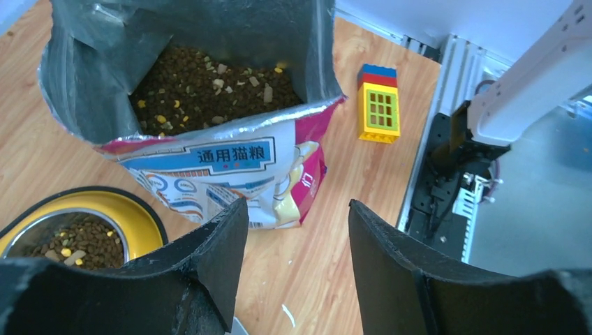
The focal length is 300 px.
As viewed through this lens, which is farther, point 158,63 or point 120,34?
point 158,63

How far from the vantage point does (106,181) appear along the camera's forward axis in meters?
0.435

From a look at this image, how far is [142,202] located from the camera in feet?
1.422

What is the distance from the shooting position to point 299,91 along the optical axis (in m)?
0.346

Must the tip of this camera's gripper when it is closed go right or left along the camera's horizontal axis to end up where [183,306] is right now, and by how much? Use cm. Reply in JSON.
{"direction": "left", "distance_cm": 2.4}

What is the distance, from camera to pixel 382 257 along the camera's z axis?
8.9 centimetres

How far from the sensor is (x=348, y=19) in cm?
64.6

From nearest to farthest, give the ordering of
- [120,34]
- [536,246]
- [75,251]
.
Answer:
[120,34]
[75,251]
[536,246]

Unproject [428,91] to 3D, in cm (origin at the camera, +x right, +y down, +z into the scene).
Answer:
(25.1, -15.4, 59.1)

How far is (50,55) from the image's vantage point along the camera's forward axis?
0.587 ft

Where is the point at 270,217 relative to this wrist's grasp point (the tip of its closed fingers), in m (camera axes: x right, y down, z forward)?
(-0.034, 0.037, 0.198)

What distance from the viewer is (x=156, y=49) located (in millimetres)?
348

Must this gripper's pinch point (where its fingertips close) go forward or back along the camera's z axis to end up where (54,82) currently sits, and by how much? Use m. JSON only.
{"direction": "forward", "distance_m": 0.028}

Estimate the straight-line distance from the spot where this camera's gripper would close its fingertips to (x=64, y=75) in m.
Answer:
0.170

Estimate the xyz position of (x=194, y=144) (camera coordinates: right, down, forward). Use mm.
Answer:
(-74, -17, 209)

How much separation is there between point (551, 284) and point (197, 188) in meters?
0.287

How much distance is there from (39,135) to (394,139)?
555mm

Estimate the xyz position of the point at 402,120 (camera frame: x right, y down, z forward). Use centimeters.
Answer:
(18.7, -9.2, 55.8)

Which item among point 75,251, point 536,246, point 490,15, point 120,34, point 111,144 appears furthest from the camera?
point 490,15

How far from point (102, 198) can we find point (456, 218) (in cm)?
54.5

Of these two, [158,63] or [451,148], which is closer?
[158,63]

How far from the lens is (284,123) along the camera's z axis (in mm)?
207

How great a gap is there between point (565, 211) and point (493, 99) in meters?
0.368

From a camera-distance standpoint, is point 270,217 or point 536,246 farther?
point 536,246

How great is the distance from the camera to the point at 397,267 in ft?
0.254

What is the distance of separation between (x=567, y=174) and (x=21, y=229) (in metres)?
0.888

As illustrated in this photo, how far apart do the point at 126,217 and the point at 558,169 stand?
761 millimetres
